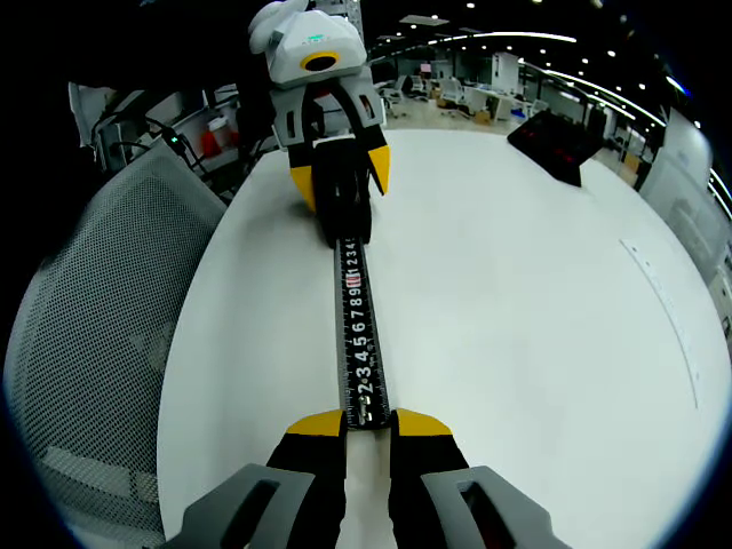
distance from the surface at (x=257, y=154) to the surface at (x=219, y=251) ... 96.9cm
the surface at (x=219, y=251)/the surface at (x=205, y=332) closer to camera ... The surface at (x=205, y=332)
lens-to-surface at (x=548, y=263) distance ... 18.2cm
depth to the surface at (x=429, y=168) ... 33.1cm
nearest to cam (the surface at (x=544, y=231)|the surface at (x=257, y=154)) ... The surface at (x=544, y=231)
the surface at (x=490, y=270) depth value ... 18.4cm
